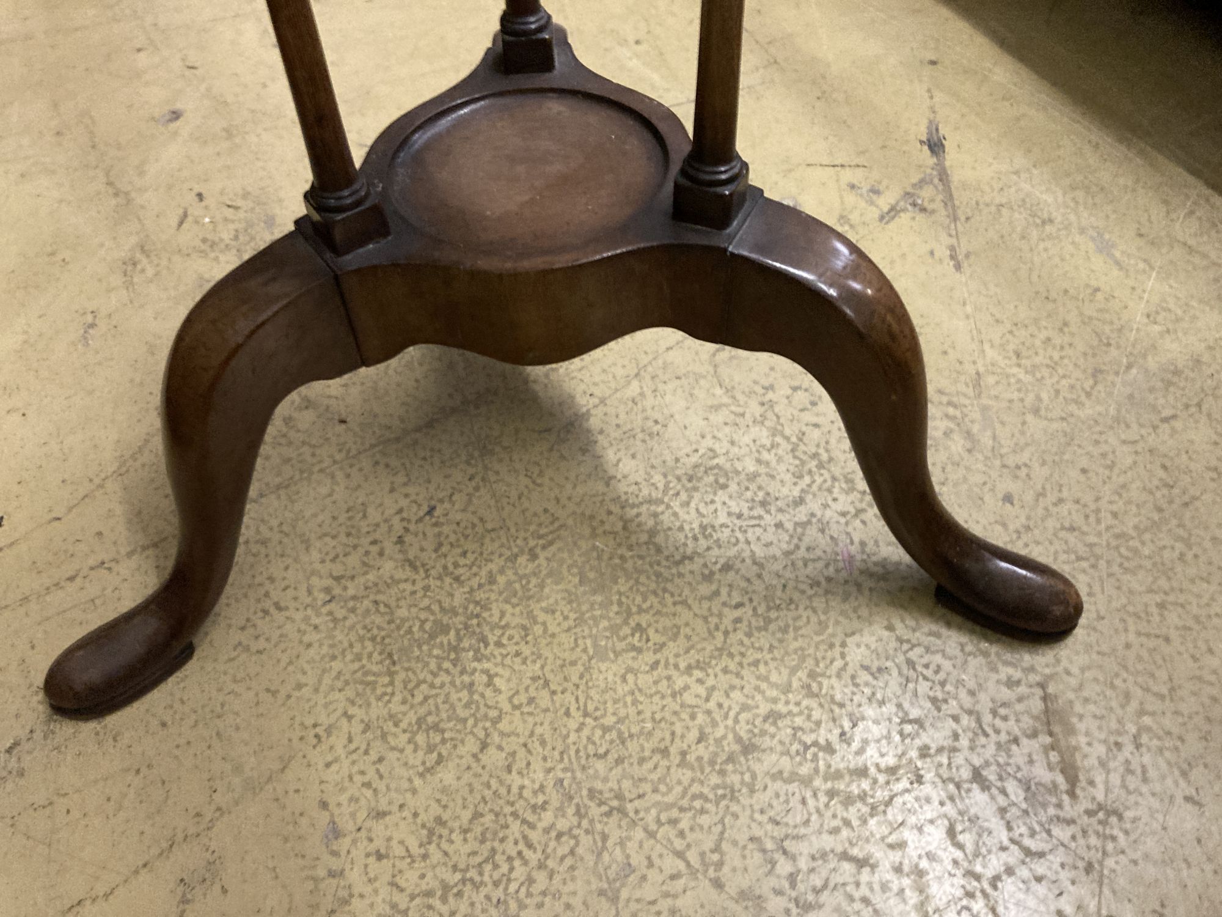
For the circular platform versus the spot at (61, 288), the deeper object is the spot at (61, 288).
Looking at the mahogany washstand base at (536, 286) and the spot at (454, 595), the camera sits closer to the mahogany washstand base at (536, 286).
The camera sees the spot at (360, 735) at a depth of 690mm.
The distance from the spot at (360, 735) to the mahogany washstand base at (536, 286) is 226mm.
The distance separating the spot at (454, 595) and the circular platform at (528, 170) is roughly 210mm.
